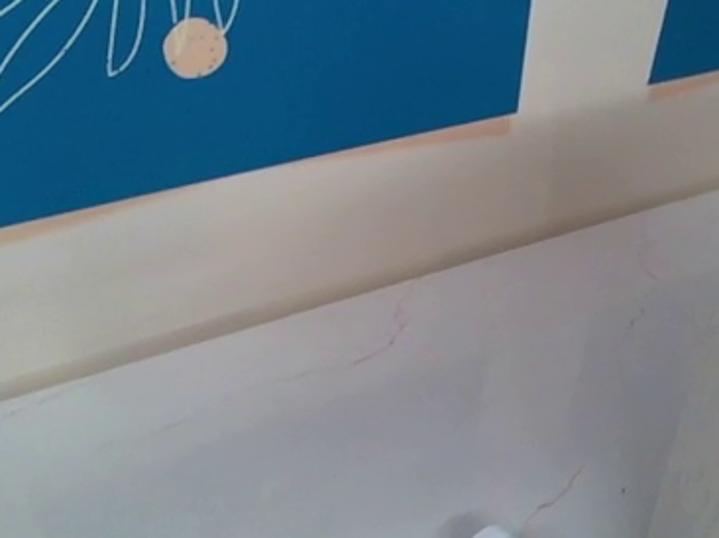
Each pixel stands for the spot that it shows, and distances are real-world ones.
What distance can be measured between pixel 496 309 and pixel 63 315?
1.010 ft

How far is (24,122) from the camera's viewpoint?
451mm

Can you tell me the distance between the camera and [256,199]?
0.537 metres

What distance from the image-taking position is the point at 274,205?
54.6cm

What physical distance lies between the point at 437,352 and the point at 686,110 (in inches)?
12.35

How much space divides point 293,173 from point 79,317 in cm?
17.2

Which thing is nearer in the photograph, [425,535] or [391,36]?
[425,535]

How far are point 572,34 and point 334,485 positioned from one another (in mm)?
358

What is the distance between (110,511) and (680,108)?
539mm

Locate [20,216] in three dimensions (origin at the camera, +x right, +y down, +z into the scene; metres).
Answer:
(-0.199, -0.030, 0.482)

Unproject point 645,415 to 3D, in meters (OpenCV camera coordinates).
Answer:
(0.197, 0.101, 0.511)

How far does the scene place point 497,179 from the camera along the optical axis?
0.614 metres

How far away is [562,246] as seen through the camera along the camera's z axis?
657 millimetres

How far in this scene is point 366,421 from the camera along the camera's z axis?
1.696 ft

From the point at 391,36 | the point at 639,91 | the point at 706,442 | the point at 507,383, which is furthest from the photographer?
the point at 639,91

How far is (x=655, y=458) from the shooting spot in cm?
48.2

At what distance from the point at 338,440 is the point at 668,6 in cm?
40.5

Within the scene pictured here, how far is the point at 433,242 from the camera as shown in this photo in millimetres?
627

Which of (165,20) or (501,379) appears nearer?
(165,20)

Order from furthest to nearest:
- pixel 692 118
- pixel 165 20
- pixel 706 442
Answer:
pixel 692 118 → pixel 165 20 → pixel 706 442

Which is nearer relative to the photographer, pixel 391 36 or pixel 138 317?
pixel 391 36

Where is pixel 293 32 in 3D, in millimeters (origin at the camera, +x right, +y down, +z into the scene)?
(-38, -141, 477)

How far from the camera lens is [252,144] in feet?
1.678
